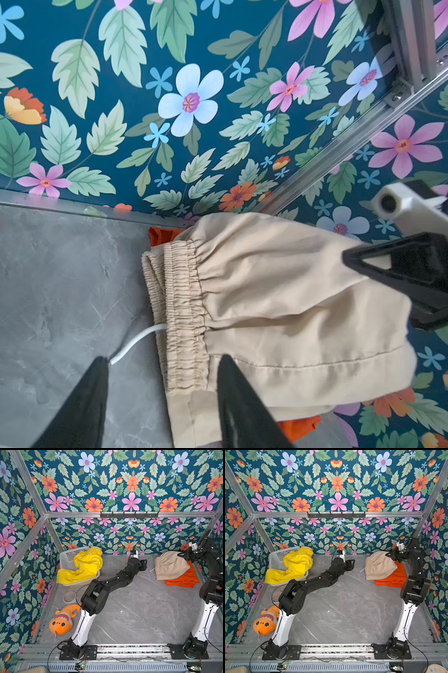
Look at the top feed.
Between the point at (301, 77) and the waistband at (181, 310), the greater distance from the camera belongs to the point at (301, 77).
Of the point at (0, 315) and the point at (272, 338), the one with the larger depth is the point at (272, 338).
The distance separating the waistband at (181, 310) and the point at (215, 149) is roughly 0.249 meters.
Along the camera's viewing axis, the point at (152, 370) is 0.263 meters out.
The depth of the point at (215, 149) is 0.411 meters.
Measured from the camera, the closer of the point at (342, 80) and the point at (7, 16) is the point at (7, 16).
